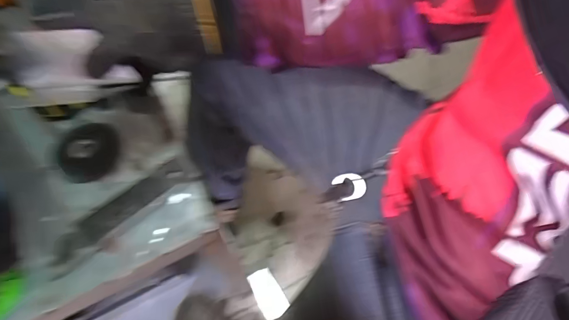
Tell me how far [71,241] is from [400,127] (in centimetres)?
40.7

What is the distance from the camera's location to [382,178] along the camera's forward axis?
40.1cm

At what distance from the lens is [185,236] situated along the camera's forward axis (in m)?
0.39

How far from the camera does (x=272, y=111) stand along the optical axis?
439 mm

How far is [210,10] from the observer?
0.33 m

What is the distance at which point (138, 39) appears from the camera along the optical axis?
0.31m

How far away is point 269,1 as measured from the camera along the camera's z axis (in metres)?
0.34

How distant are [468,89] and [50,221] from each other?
0.47 metres

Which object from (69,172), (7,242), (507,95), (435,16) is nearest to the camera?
(507,95)

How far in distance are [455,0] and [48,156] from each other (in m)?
0.49

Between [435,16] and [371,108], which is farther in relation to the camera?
[371,108]

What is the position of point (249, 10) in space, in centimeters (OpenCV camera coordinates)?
(-3.4, -14.7, 33.4)

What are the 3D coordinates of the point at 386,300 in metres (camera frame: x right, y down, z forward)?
(0.106, 0.146, 0.352)

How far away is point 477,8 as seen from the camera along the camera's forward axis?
0.934 feet

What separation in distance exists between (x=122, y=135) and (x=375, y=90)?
0.34m

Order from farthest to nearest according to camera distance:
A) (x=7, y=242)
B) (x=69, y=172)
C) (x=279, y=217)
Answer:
(x=279, y=217) > (x=69, y=172) > (x=7, y=242)

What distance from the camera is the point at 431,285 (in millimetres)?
301

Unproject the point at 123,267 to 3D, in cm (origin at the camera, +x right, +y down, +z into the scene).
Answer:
(-17.8, 11.8, 37.4)

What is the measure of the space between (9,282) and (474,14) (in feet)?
1.75

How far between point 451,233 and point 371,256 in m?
0.11

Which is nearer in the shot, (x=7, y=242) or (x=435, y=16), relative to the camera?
(x=435, y=16)

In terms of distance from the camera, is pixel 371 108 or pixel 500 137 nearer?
pixel 500 137

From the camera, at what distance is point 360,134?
1.419 feet
